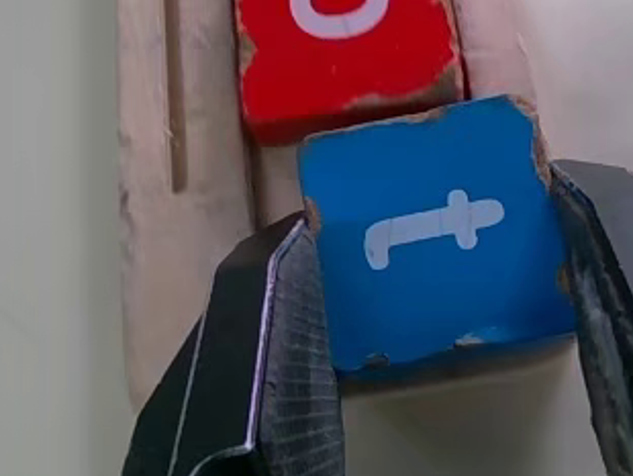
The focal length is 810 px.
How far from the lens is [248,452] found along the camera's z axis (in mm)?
64

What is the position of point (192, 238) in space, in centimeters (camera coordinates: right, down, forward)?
(-1.6, 0.0, 10.9)

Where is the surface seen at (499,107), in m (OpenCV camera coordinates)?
(0.022, -0.016, 0.096)

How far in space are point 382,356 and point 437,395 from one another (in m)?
0.021

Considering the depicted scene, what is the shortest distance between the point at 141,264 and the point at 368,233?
0.032 m

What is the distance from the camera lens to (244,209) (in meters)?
0.110

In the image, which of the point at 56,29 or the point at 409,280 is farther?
the point at 56,29

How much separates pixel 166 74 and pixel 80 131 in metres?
0.017

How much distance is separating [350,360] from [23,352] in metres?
0.047

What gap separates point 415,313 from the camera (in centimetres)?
9.3

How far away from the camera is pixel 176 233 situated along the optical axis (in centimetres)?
10.9

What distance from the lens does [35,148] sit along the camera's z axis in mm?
122

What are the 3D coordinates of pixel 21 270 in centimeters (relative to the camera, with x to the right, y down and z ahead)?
(-4.1, 0.4, 11.6)

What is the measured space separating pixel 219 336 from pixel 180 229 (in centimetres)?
3.7

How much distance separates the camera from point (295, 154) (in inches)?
4.46

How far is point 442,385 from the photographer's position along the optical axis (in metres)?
0.109

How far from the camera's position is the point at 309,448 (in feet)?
0.248

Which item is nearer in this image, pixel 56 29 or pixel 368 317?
pixel 368 317

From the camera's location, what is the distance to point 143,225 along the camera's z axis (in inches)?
4.28
